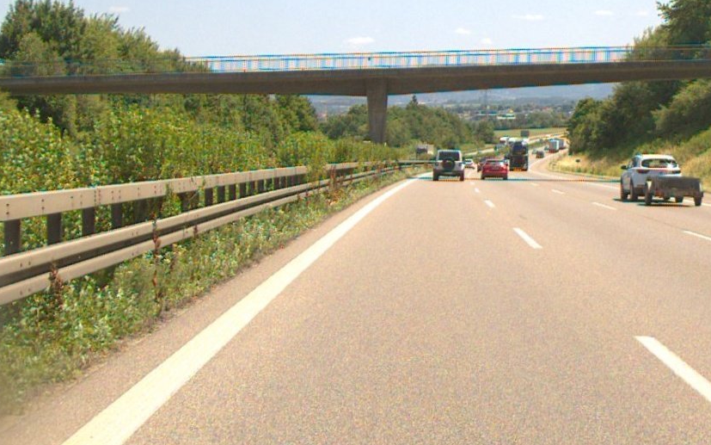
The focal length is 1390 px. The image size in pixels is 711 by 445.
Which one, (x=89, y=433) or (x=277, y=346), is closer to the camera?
(x=89, y=433)

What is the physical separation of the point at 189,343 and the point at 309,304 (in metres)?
2.85

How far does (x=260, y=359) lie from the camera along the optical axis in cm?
1014

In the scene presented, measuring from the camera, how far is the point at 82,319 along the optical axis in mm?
10699

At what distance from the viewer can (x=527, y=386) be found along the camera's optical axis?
914 cm

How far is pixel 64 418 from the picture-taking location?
26.2 ft

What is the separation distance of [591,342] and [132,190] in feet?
20.1

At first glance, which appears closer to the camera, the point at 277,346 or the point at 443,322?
the point at 277,346

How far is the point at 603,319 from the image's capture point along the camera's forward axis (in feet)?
41.7

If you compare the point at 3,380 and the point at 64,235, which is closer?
the point at 3,380

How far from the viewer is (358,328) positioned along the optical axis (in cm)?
1207

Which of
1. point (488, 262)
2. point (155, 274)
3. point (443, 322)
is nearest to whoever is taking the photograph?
point (443, 322)

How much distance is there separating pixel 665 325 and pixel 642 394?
12.1ft

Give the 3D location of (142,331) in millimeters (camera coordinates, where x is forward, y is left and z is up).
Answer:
(11613, 1742, -847)

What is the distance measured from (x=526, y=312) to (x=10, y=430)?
265 inches

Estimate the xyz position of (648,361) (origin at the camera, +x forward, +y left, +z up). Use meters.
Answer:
(10.15, -2.15, -0.98)

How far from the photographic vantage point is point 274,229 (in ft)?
74.4

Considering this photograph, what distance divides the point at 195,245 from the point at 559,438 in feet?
36.1

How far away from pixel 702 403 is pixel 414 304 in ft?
18.7

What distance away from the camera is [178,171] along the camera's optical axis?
62.0 ft

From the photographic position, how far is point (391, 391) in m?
8.92

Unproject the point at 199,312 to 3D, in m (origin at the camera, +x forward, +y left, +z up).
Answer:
(13.10, 1.45, -0.79)

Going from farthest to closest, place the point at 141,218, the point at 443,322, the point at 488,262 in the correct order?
the point at 488,262
the point at 141,218
the point at 443,322
